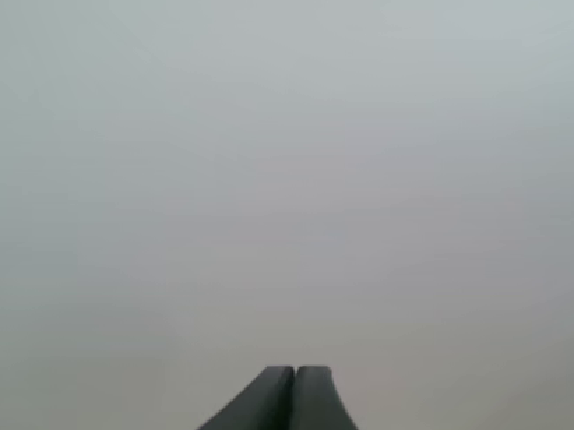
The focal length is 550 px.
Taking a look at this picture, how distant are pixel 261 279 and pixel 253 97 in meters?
0.177

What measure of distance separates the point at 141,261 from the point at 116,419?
0.179 m

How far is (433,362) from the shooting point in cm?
54.5

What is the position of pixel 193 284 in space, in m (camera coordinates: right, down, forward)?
(-0.091, 0.069, 0.553)

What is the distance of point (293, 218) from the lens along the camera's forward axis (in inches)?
20.79

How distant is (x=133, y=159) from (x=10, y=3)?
16.2cm

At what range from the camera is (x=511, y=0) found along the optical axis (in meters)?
0.468

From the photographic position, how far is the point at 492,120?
1.608ft

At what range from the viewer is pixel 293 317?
55.5cm

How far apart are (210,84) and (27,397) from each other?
0.370 metres

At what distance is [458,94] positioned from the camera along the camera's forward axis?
489 mm

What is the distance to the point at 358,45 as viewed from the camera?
489 millimetres

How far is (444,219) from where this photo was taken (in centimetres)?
51.8

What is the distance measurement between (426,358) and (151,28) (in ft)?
1.335

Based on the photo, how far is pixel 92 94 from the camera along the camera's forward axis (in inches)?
20.48

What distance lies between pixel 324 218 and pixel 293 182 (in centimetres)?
4.6

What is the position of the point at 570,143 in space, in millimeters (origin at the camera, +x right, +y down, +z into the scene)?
(263, -68, 484)

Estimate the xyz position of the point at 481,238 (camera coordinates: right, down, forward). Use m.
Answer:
(0.193, 0.023, 0.523)
